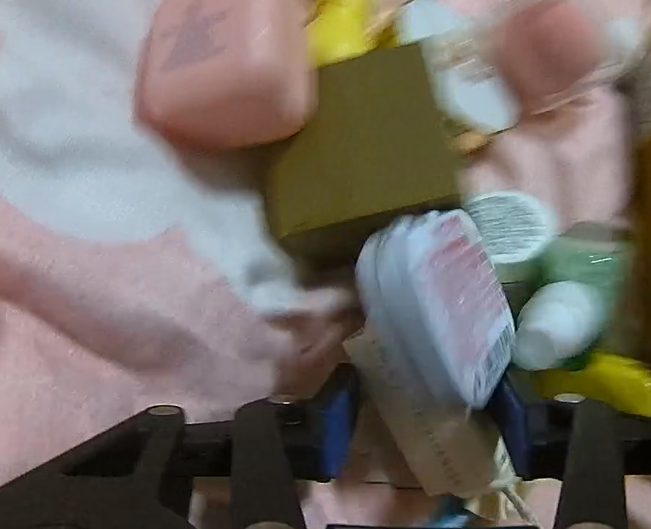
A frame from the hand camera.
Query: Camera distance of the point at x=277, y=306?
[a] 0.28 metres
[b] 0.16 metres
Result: [b]
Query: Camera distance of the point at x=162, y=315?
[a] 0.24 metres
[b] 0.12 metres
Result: [b]
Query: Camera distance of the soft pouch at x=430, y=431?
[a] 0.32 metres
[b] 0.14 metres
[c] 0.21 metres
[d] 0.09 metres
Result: [b]
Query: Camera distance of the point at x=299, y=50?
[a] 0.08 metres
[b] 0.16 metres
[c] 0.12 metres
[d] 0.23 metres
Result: [b]
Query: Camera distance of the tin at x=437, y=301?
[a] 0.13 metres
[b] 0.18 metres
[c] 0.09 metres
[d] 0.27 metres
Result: [a]
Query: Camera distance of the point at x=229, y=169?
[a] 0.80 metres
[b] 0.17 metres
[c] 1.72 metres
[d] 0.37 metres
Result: [b]
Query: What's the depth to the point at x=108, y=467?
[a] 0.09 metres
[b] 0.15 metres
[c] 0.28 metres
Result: [a]
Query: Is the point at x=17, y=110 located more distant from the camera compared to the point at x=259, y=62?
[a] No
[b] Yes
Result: [a]
